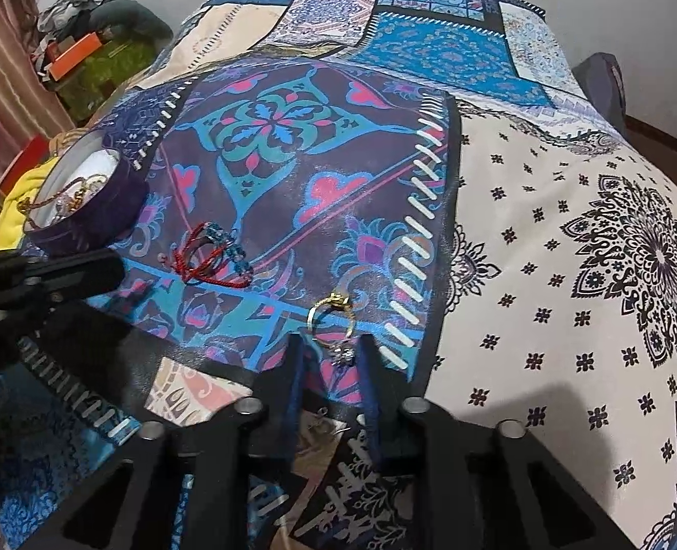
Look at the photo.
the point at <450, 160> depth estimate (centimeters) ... 14.6
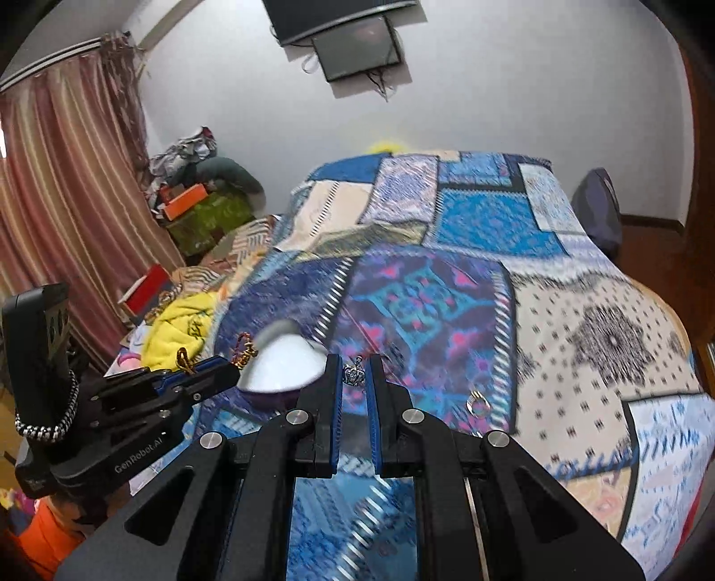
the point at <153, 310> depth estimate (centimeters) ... 87.4
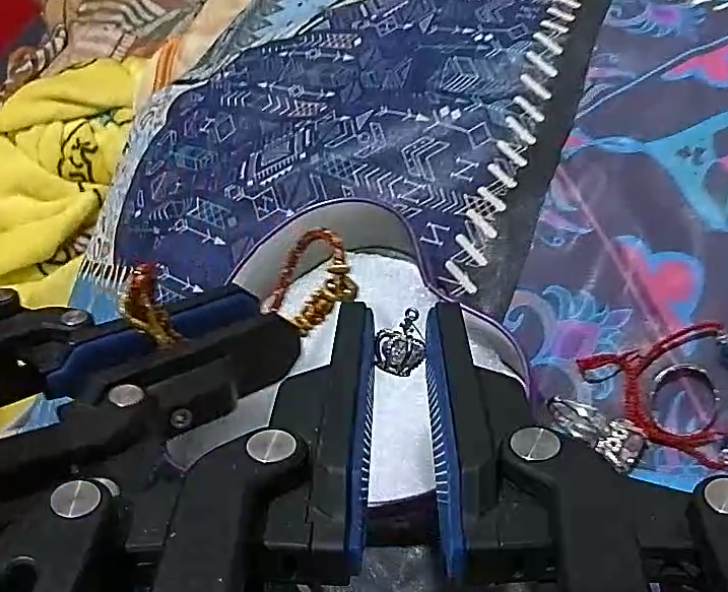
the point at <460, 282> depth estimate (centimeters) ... 20.8
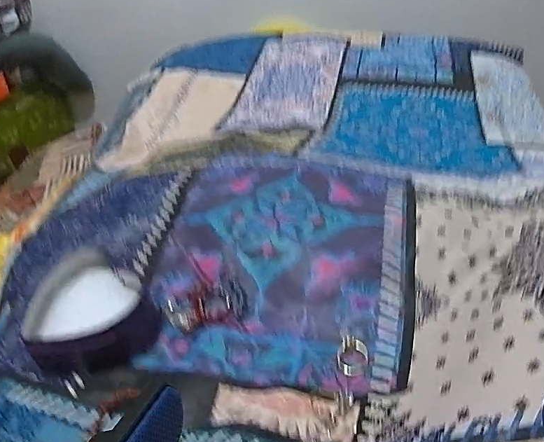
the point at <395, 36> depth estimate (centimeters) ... 80.6
